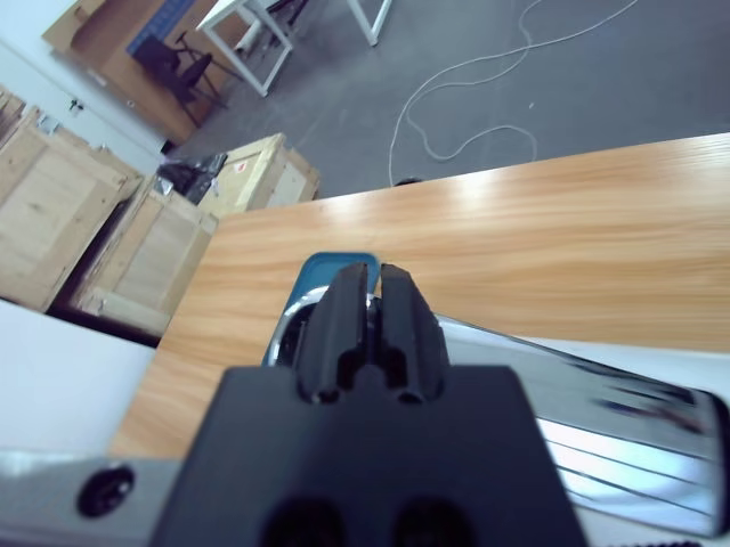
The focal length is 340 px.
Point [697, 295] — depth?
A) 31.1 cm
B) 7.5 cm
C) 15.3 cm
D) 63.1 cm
A)
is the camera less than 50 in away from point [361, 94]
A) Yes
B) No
B)
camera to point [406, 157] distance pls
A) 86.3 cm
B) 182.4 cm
B)
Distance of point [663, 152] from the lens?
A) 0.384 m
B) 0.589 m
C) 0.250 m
A)
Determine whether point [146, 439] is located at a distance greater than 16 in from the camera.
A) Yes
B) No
A)
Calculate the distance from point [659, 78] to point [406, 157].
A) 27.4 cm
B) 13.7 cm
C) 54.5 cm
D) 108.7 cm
D)
